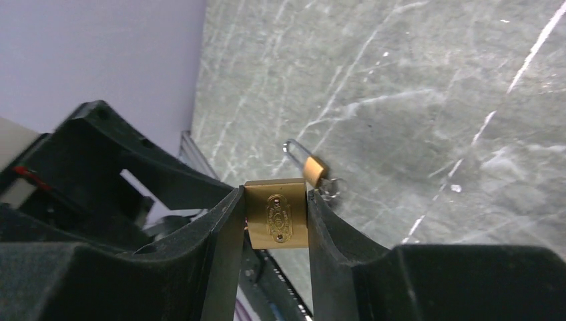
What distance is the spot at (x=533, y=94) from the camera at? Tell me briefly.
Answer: Roughly 18.0 cm from the viewpoint.
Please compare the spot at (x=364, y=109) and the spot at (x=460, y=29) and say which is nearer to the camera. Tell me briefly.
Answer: That would be the spot at (x=460, y=29).
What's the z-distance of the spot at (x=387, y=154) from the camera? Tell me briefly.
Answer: It's roughly 26.7 cm from the lens.
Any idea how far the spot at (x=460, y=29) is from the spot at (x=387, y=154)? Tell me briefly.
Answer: I get 11.2 cm.
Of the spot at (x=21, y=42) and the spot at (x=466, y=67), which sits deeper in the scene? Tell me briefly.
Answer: The spot at (x=21, y=42), I'd say.
